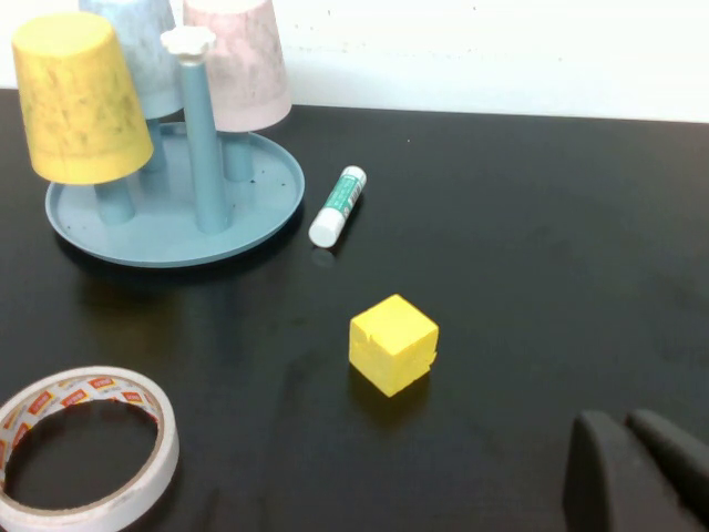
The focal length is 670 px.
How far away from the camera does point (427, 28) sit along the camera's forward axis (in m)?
0.673

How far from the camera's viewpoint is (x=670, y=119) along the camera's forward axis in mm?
724

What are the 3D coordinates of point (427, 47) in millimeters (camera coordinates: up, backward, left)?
(233, -685, -82)

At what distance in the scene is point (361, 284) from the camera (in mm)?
480

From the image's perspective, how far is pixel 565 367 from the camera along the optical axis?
42.8 centimetres

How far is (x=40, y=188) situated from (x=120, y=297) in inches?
6.25

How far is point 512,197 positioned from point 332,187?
15.5 centimetres

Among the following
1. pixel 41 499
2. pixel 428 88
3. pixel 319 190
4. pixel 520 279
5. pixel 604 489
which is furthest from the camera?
pixel 428 88

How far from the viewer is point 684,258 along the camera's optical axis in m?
0.521

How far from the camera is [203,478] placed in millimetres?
353

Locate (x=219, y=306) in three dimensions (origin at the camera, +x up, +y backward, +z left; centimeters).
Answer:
(-2.1, -45.6, 8.6)

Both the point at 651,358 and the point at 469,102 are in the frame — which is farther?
the point at 469,102

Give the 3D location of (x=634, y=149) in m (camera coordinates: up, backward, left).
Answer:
(0.122, -0.654, -0.279)

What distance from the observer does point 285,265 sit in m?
0.493

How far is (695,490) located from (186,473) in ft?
1.003

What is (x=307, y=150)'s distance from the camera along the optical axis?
0.625m

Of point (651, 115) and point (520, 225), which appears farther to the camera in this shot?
point (651, 115)

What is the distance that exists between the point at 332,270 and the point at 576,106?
1.263 feet

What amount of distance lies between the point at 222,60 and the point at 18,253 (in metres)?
0.203

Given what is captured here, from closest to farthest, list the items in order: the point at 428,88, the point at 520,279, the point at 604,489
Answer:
the point at 604,489
the point at 520,279
the point at 428,88

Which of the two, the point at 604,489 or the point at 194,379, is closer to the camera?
the point at 604,489

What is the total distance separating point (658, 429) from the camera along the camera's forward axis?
4.12 inches

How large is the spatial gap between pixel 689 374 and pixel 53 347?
15.77 inches
